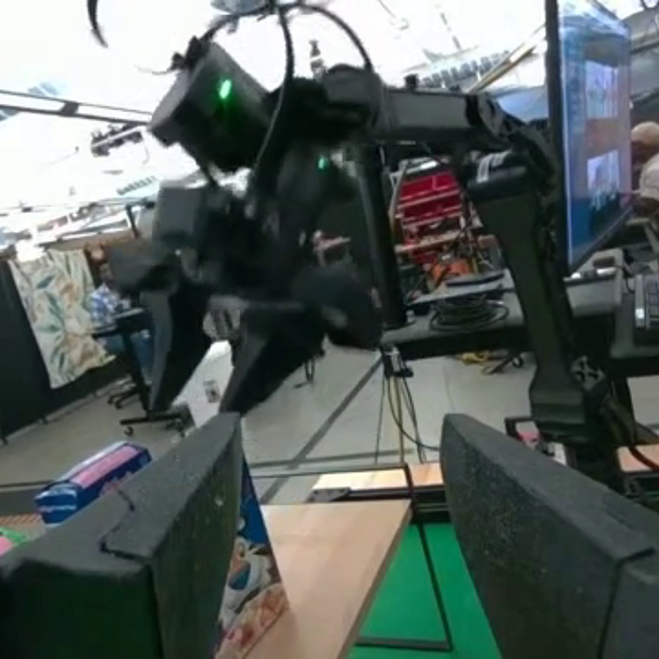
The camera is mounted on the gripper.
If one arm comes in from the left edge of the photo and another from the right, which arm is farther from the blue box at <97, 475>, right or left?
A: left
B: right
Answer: B
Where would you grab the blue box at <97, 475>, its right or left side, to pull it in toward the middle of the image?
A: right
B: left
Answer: A
